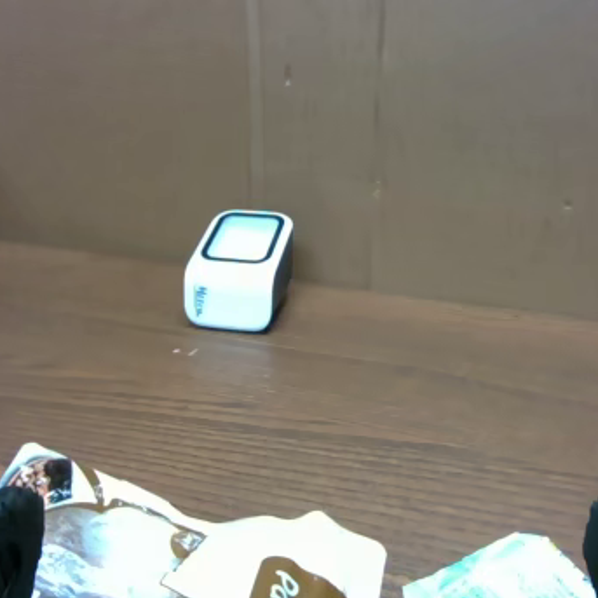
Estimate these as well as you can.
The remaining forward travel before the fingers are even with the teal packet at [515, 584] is 4.5 inches.
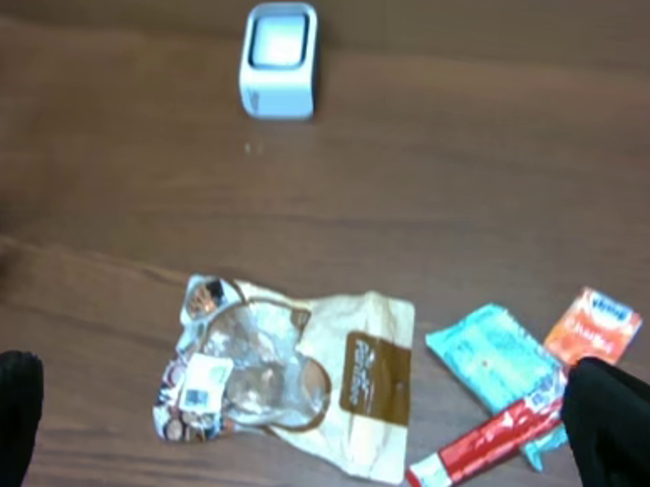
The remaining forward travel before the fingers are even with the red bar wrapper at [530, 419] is 9.3 inches.
